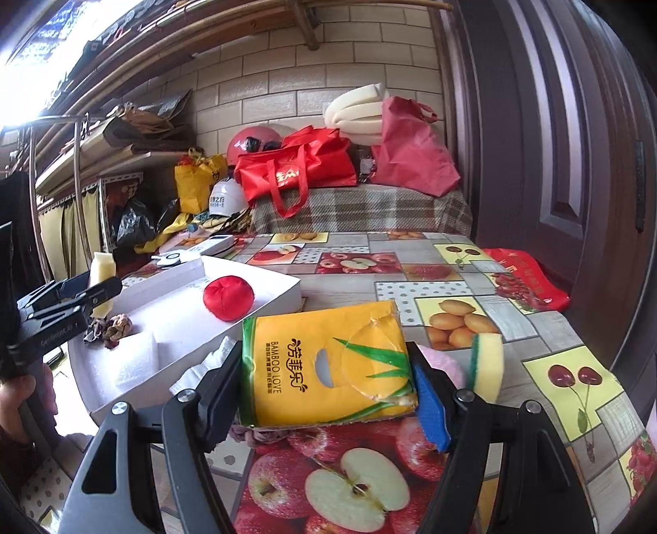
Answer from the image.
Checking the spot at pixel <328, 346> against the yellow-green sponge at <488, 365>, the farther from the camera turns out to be the yellow-green sponge at <488, 365>.
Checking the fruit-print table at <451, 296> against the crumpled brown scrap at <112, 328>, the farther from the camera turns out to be the fruit-print table.
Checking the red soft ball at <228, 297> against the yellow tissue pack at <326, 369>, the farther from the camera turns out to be the red soft ball.
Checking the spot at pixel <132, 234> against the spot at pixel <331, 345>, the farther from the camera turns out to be the spot at pixel <132, 234>.
